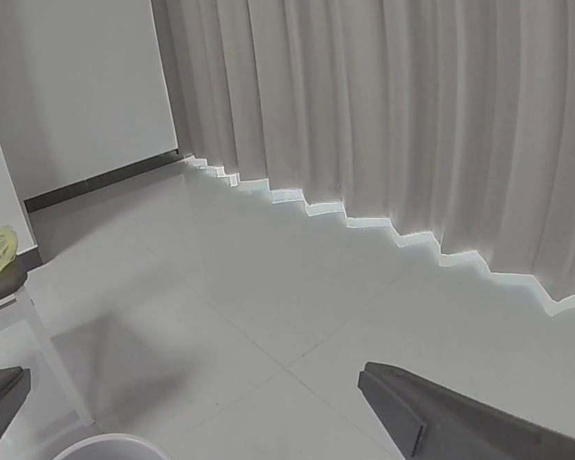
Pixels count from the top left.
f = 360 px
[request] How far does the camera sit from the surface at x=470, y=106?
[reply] Depth: 98.3 cm.
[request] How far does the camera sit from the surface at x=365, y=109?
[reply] Depth: 126.6 cm.
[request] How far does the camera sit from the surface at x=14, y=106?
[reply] Depth: 153.8 cm.
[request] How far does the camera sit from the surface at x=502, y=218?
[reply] Depth: 103.6 cm.
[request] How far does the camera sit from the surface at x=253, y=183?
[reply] Depth: 202.2 cm.
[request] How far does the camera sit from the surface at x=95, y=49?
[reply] Depth: 175.8 cm.
